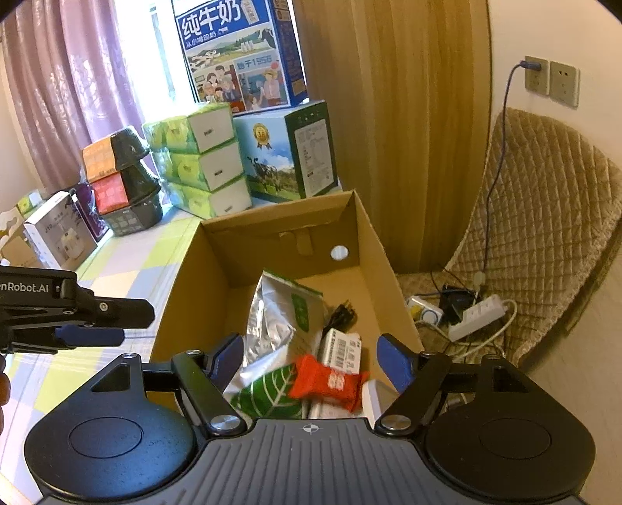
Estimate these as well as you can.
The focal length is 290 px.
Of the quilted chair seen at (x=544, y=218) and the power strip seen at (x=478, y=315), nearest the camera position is the quilted chair.
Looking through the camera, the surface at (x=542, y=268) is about 456 mm away.
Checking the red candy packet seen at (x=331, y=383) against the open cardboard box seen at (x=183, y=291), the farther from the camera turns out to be the open cardboard box.
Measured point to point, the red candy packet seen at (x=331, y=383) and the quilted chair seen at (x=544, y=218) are 540 mm apart.
